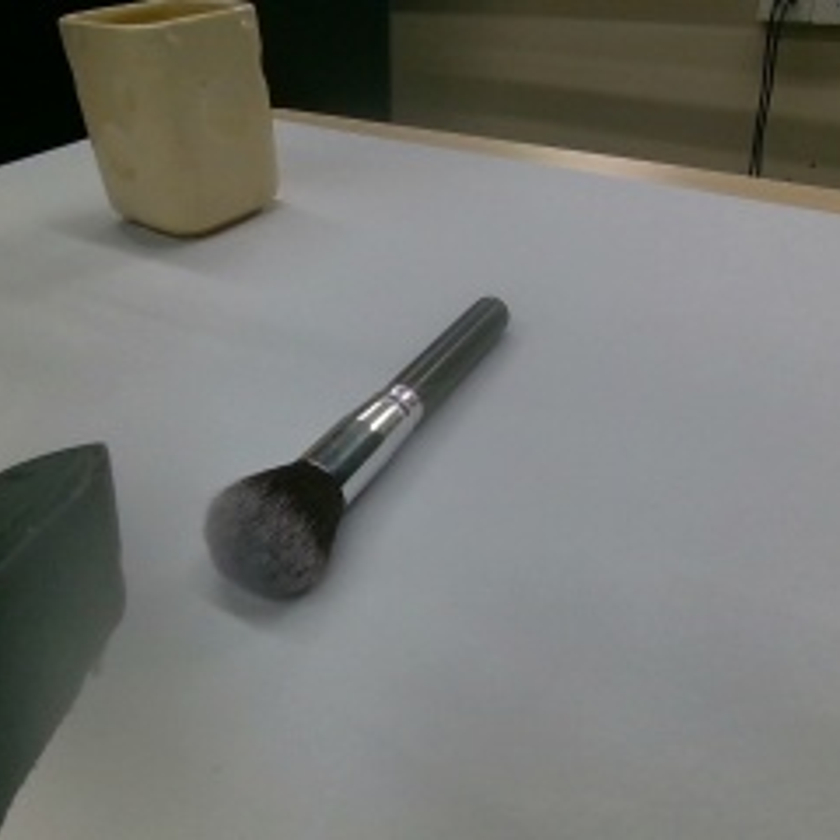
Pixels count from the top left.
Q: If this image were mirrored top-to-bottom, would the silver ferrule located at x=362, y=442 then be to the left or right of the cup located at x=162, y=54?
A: right
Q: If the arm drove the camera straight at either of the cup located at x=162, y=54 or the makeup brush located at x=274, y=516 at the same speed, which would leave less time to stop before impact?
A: the makeup brush
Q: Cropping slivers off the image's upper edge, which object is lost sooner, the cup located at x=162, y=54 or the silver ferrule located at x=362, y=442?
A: the cup
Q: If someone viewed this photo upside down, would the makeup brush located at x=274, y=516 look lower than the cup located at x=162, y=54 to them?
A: no
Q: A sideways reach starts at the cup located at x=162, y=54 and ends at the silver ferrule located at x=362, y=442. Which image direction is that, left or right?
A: right
